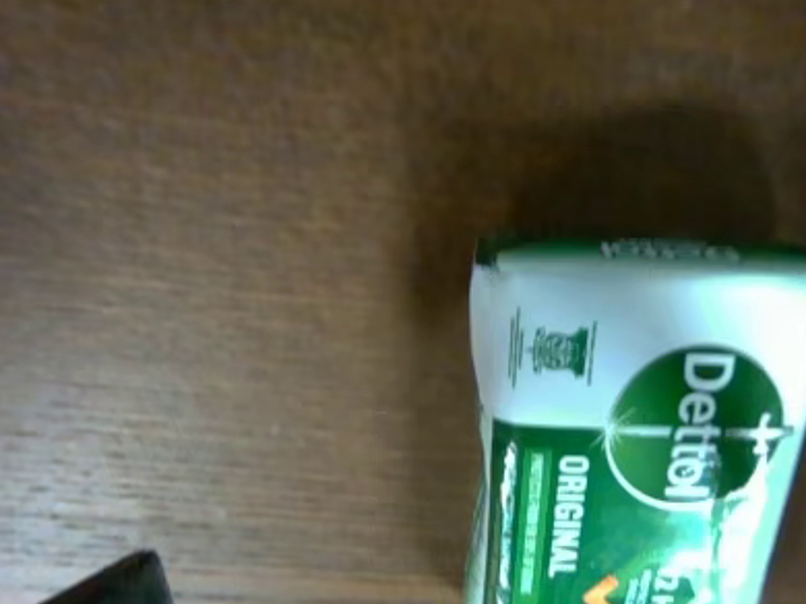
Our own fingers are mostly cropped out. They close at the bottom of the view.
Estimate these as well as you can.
### Would you say the green soap pack at pixel column 654, row 338 is left or right of the gripper?
[A] right
[B] left
[A] right

### how far up or down should you move the gripper, in its own frame, to line up on the green soap pack at pixel column 654, row 338?
[A] up: 3 cm
[B] down: 3 cm
[A] up: 3 cm

